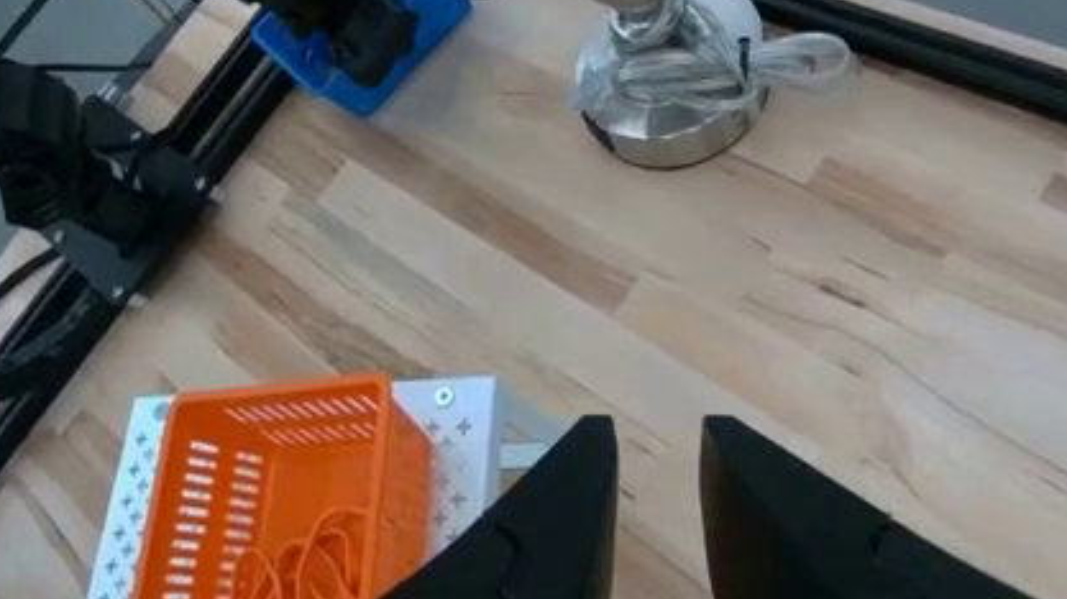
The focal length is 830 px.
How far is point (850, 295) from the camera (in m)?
0.472
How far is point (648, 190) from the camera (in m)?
0.545
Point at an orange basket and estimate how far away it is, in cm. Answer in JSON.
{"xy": [290, 495], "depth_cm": 38.9}
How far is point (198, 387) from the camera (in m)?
0.621
